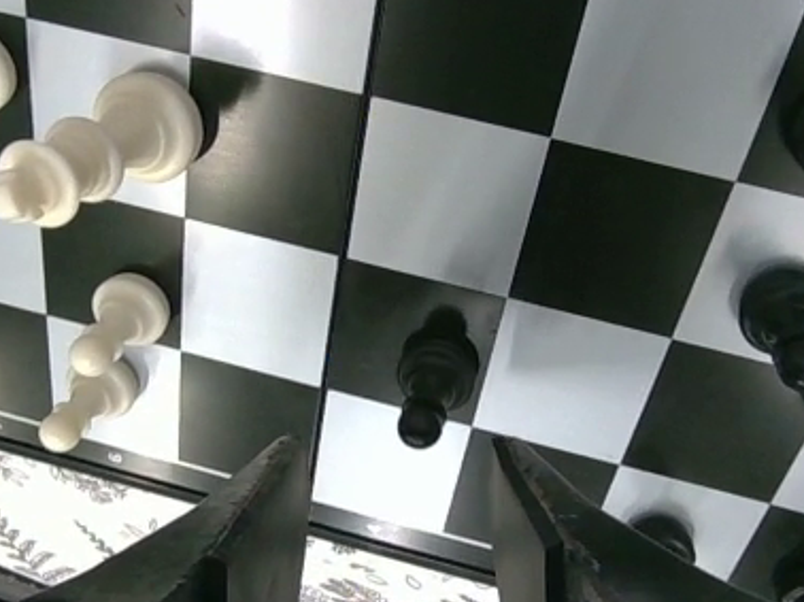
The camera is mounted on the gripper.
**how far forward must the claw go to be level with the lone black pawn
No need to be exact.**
0.02 m

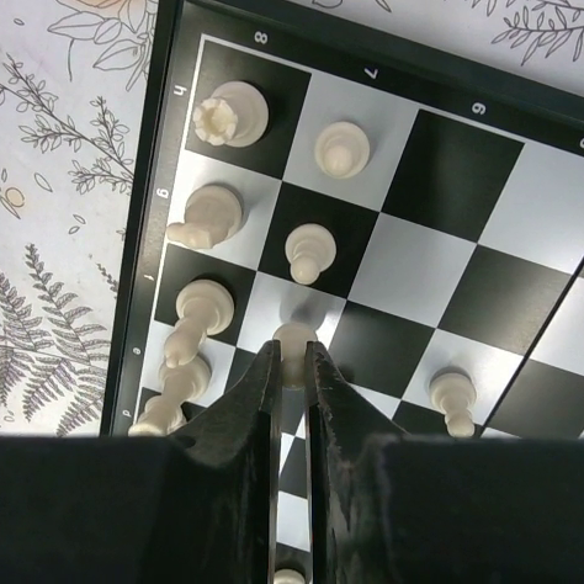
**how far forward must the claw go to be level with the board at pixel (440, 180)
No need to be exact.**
0.04 m

